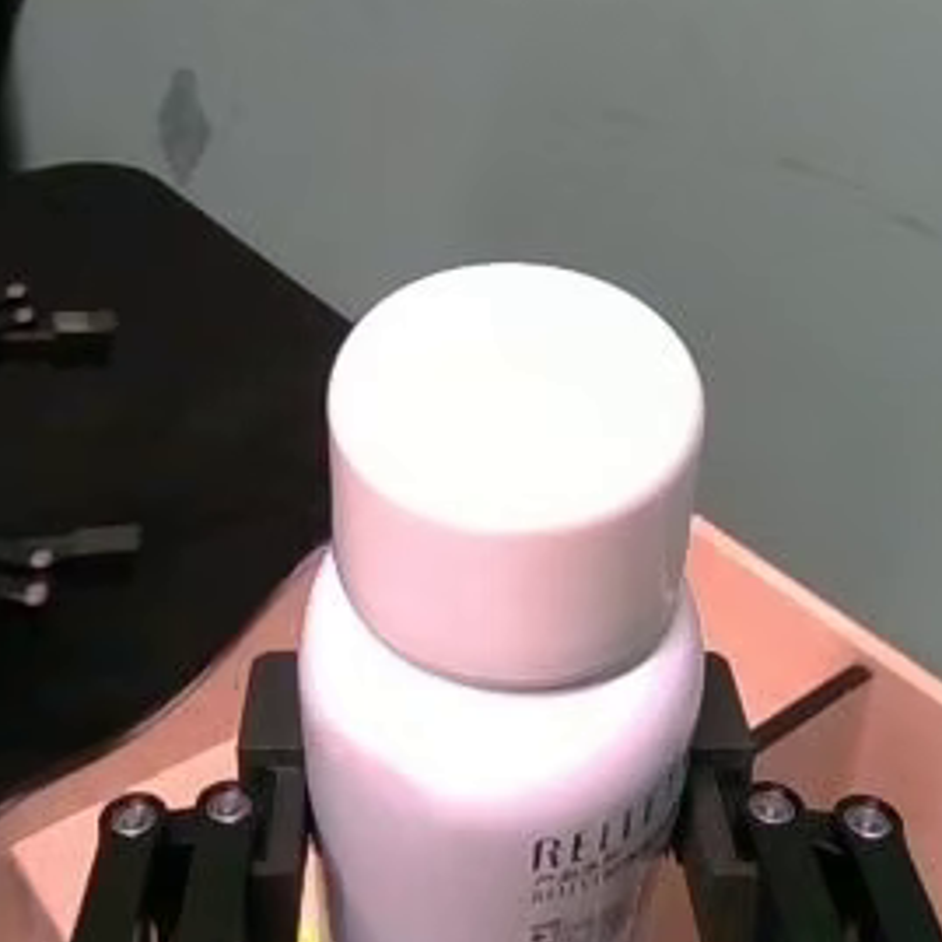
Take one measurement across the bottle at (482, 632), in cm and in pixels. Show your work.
True span ~ 3.9 cm
Endpoints: (306, 632), (698, 632)
Span in the image = 698 - 306 = 392 px
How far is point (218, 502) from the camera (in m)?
0.582
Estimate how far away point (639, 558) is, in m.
0.118
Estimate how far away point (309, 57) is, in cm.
70.7
